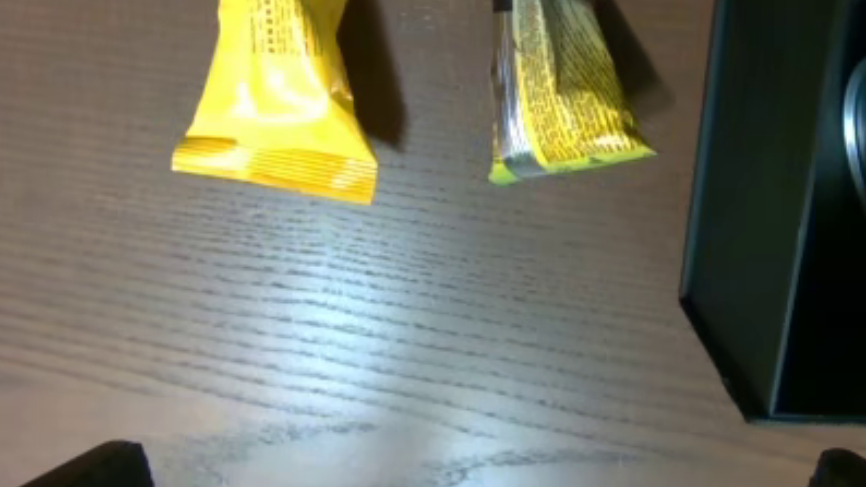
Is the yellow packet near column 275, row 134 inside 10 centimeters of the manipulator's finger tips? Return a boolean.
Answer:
false
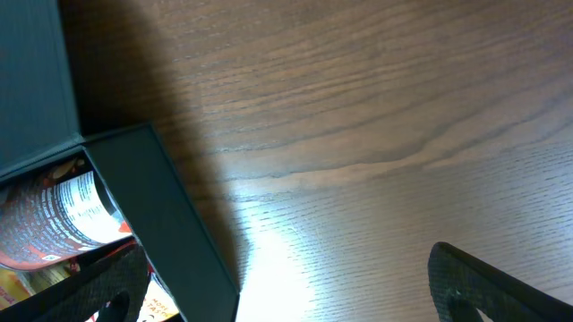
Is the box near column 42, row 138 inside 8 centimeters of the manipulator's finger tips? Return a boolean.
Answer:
false
